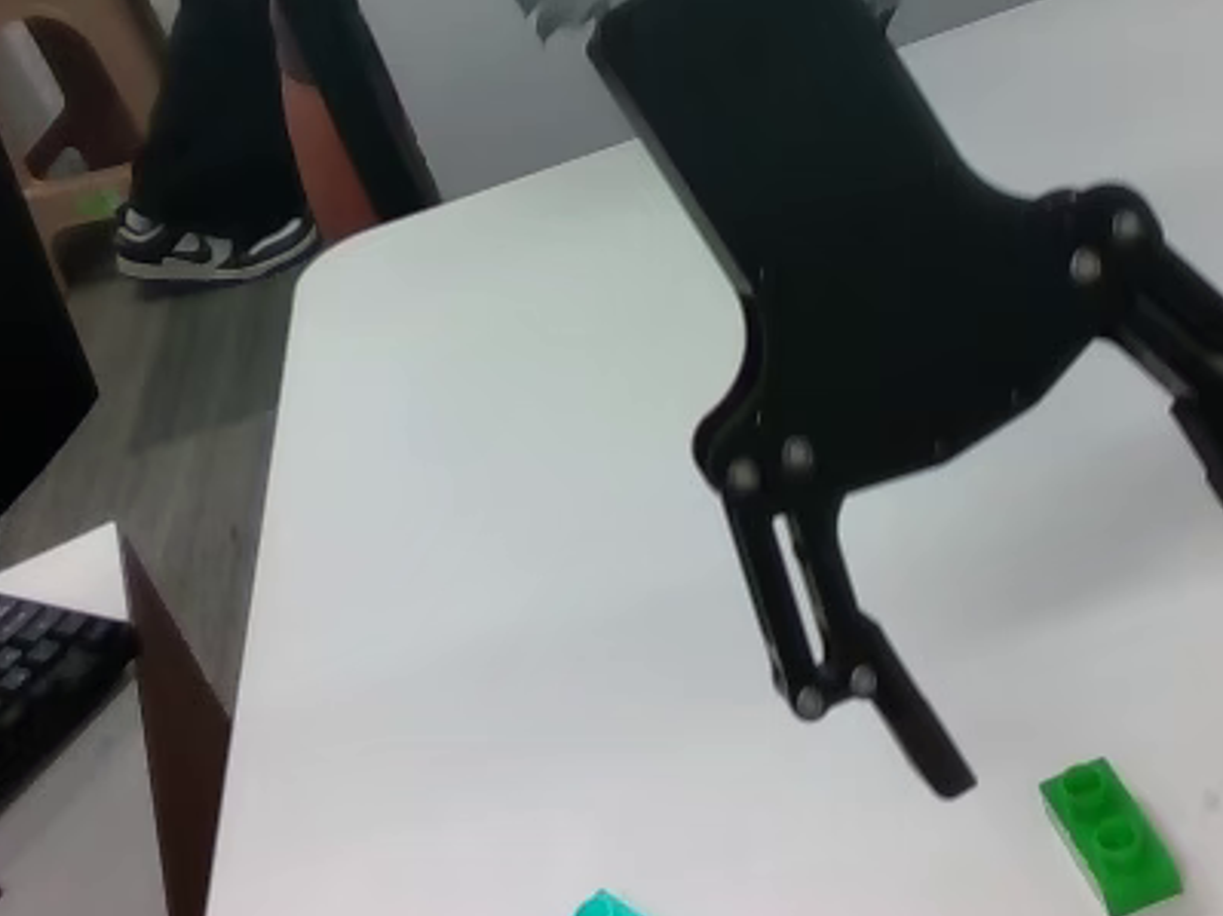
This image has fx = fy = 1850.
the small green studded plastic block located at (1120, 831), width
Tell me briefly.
Best guess: 1.6 centimetres.

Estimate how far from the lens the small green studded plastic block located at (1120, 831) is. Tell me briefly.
About 36.8 centimetres.

